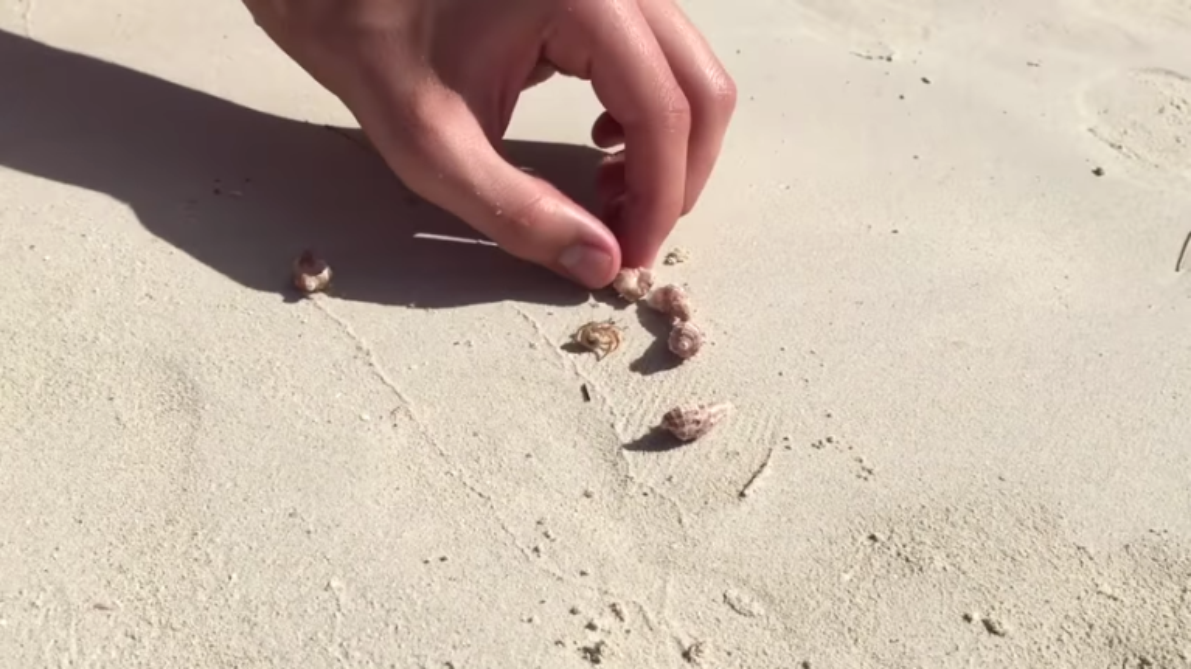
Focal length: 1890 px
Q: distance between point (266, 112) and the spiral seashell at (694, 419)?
approx 6.9 inches
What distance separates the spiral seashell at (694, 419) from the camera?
It's roughly 16.9 inches from the lens.
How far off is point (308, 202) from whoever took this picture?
Somewhere near 19.4 inches.
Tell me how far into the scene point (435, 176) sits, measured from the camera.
18.1 inches from the camera.
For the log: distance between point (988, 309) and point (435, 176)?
approx 5.6 inches
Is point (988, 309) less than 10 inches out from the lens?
no
